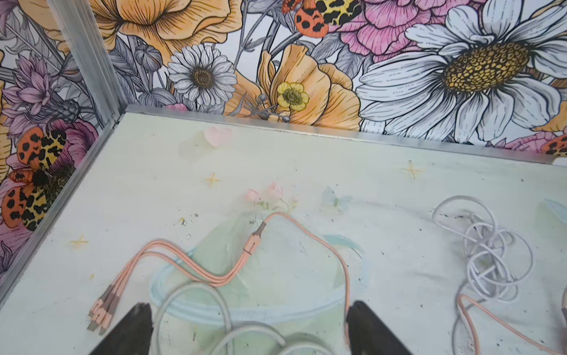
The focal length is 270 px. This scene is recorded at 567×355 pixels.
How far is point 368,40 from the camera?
424mm

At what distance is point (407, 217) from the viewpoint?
42.8 centimetres

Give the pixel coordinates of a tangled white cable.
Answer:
(491, 253)

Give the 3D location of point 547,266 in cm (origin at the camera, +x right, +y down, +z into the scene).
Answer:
(34.0, 10.7, 41.0)

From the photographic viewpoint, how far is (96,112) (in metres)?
0.496

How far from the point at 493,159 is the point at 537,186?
0.213 feet

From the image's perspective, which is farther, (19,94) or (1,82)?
(19,94)

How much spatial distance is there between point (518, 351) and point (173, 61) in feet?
1.955

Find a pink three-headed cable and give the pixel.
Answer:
(217, 281)

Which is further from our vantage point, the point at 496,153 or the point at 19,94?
the point at 496,153

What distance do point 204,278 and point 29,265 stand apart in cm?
22.4

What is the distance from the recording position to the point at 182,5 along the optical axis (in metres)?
0.394

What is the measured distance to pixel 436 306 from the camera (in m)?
0.358

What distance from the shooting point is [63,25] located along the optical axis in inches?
15.03

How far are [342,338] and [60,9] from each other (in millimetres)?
571

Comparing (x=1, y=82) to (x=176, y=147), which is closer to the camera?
(x=1, y=82)

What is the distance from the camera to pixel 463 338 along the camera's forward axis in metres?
0.342

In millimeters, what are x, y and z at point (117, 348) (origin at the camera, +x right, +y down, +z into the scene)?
(-44, 42, 70)

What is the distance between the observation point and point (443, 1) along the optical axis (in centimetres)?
38.2
